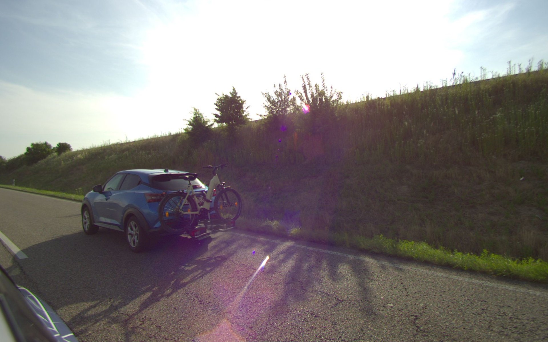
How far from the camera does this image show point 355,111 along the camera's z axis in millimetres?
14249

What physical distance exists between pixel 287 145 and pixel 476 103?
26.6ft

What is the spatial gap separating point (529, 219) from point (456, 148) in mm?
3406

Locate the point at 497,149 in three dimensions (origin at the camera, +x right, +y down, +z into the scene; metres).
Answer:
(6.55, -0.59, 8.21)

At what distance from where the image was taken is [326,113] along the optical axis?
515 inches

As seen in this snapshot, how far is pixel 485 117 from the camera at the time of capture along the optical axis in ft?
31.3

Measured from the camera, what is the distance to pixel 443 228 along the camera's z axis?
263 inches

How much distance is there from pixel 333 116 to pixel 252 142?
5.74 meters

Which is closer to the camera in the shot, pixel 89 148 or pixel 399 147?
pixel 399 147

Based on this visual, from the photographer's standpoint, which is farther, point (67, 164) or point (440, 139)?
point (67, 164)

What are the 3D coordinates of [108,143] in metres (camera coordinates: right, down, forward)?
(-21.99, -3.53, 38.81)

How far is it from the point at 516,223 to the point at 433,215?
1.58 meters

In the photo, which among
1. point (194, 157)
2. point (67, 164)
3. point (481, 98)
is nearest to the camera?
point (481, 98)

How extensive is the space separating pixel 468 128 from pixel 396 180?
10.3 feet

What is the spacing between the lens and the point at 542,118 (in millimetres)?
8254

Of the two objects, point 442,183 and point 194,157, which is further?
point 194,157

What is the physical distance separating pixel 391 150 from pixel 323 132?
3.58 metres

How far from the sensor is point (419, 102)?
1219cm

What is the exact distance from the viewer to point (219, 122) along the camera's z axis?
1815 cm

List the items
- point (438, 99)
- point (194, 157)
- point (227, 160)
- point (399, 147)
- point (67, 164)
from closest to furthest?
point (399, 147) → point (438, 99) → point (227, 160) → point (194, 157) → point (67, 164)

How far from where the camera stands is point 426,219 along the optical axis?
7.13 meters

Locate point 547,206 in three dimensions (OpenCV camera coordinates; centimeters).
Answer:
(601, 77, 615)

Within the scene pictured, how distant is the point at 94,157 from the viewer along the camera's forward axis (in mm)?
35777
